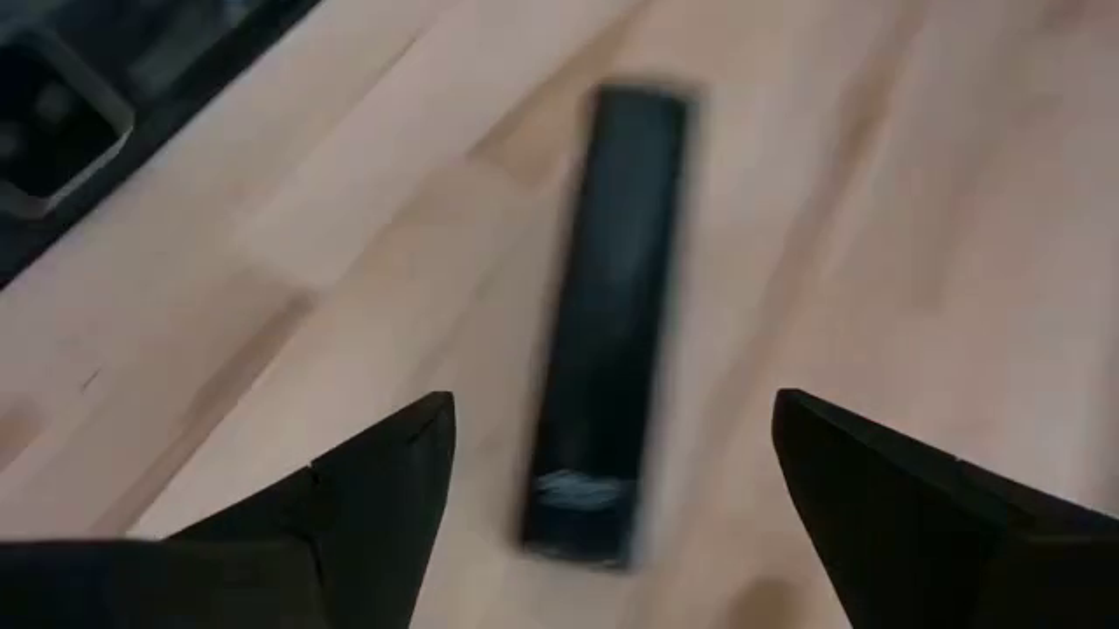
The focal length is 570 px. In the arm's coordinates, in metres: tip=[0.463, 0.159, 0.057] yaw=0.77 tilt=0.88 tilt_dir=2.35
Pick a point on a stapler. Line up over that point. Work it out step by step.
Stapler: at (611, 317)
Where the gripper would land: (617, 444)
Offset right in the picture ≈ -0.001 m
Offset up in the picture ≈ 0.029 m
Picture right, in the arm's axes = (cos(yaw), sin(yaw)) = (cos(0.77), sin(0.77)) = (0.718, 0.696)
Picture up, in the arm's axes = (-sin(yaw), cos(yaw)) = (-0.696, 0.718)
Move = offset right × picture right + offset up × picture up = -0.001 × (0.718, 0.696) + 0.029 × (-0.696, 0.718) = (-0.021, 0.020) m
Target = tip + move = (0.463, 0.159) + (-0.021, 0.020) = (0.442, 0.179) m
Length of the move = √((-0.021)² + 0.020²) = 0.029 m
Lined up already (within 0.02 m)? 0.029 ≥ 0.02, so no
